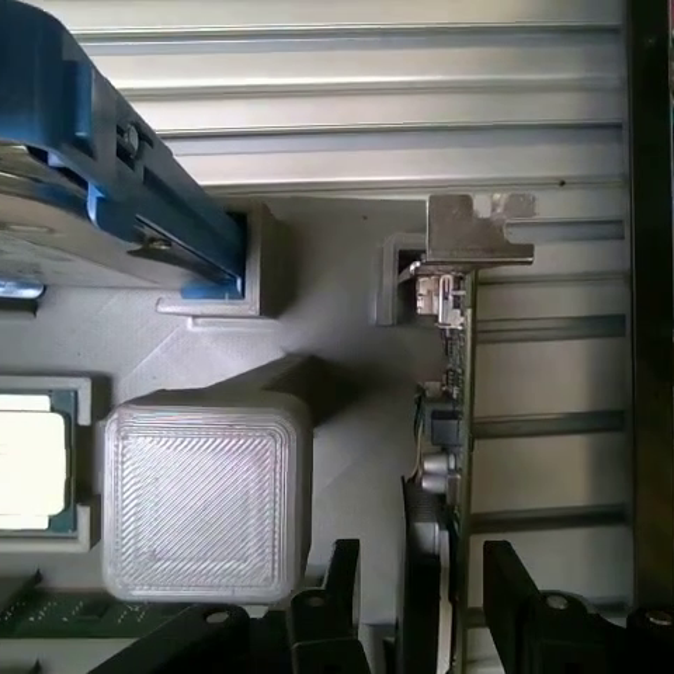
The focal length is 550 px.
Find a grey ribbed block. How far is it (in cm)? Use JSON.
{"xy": [207, 492], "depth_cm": 7.5}
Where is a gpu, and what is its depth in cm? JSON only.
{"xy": [444, 407], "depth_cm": 15.5}
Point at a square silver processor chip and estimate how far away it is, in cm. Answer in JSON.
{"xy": [10, 455], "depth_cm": 19.8}
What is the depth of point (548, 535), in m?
0.23
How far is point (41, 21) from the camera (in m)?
0.06
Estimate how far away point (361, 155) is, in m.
0.22
